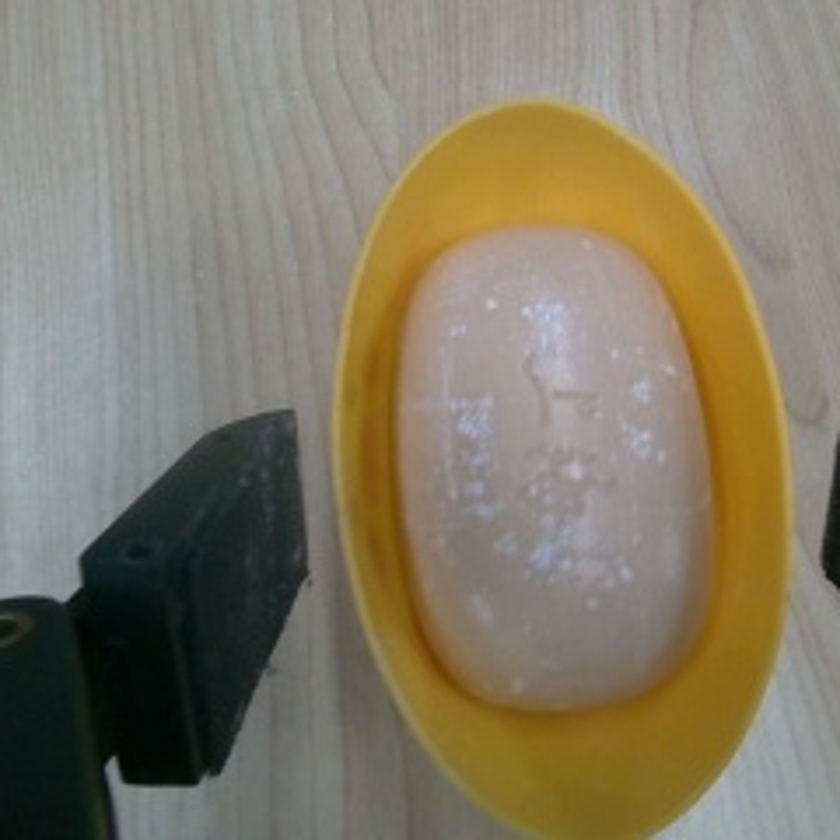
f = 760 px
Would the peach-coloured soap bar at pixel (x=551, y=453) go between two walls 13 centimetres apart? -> yes
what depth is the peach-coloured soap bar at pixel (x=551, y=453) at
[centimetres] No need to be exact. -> 13 centimetres
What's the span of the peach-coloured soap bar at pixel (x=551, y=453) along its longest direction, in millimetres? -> 85 millimetres
